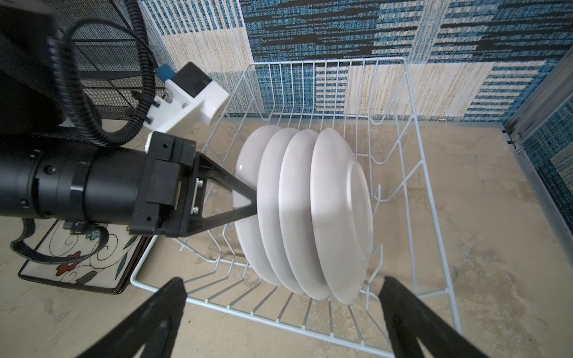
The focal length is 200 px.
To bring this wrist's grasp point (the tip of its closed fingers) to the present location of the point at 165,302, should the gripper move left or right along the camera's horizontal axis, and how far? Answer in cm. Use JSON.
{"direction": "left", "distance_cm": 4.8}

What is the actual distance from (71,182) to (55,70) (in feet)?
0.214

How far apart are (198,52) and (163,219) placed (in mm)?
462

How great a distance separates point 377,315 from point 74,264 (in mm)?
498

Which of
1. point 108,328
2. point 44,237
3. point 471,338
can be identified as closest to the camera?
point 471,338

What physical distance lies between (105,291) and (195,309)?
0.136 m

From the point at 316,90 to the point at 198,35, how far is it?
0.290m

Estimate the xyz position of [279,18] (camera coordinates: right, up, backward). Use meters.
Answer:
(-0.007, 0.288, -0.392)

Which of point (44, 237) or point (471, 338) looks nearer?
point (471, 338)

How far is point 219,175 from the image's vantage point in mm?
193

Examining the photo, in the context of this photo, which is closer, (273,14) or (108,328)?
(108,328)

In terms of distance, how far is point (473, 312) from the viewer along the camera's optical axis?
0.265m

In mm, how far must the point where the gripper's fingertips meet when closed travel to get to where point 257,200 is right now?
110

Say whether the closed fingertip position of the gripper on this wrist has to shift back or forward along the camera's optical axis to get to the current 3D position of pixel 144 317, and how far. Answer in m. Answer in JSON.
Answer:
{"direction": "back", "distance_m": 0.025}

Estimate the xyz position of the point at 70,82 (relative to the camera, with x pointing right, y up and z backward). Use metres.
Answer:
(-0.123, 0.051, -0.116)

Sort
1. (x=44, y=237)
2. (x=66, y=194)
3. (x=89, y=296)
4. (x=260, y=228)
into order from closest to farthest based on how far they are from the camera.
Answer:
1. (x=66, y=194)
2. (x=260, y=228)
3. (x=89, y=296)
4. (x=44, y=237)

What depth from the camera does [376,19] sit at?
1.183 feet

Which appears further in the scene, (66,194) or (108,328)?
(108,328)

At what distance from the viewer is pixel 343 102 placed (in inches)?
19.33

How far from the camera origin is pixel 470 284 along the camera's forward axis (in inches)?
11.07

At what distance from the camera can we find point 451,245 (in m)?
0.310

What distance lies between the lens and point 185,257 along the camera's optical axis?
0.365m

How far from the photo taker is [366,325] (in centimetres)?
27.3

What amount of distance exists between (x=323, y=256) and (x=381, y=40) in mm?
400

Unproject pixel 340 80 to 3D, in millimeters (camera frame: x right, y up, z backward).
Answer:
(130, 203, -455)

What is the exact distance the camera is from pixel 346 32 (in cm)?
38.6

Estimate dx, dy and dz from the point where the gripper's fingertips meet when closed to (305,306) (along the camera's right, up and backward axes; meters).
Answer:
(0.032, -0.127, -0.201)
